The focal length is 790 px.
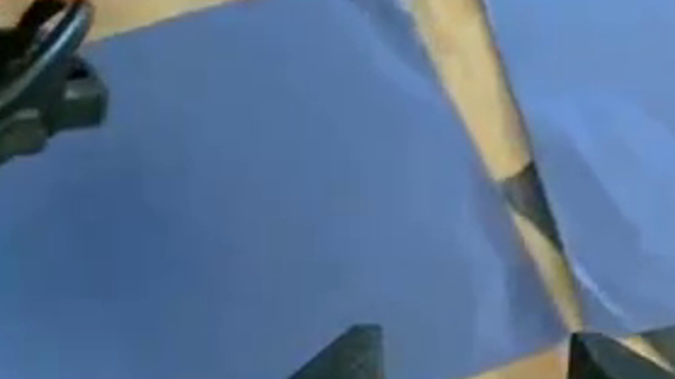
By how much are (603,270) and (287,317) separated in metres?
0.139

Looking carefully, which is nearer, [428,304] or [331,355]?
[331,355]

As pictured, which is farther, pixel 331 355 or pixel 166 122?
pixel 166 122

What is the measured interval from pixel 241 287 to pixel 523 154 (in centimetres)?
14.4

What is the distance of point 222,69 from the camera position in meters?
0.401

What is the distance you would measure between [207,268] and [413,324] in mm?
93

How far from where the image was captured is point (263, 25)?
1.354ft

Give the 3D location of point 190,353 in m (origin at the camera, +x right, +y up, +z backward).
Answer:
(-0.060, -0.068, -0.330)

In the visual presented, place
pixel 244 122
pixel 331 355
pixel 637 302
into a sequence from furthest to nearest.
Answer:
pixel 244 122
pixel 637 302
pixel 331 355

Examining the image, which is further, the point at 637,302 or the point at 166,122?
the point at 166,122

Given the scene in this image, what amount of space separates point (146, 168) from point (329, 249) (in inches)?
3.72

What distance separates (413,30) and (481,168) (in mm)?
88

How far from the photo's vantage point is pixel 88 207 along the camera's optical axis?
1.198 ft

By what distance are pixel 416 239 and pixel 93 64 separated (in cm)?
18.5

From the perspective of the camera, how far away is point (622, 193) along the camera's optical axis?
0.356 meters

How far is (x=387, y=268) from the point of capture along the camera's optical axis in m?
0.344

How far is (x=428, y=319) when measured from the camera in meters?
0.332

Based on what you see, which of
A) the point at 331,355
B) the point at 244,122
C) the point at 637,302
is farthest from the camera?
the point at 244,122

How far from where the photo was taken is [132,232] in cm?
35.9

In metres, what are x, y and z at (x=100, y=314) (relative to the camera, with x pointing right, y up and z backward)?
(-0.099, -0.053, -0.340)

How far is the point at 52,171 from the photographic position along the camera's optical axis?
1.232 ft

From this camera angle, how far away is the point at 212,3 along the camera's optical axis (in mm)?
422

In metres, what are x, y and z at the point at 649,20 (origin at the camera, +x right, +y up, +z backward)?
(0.164, 0.089, -0.403)
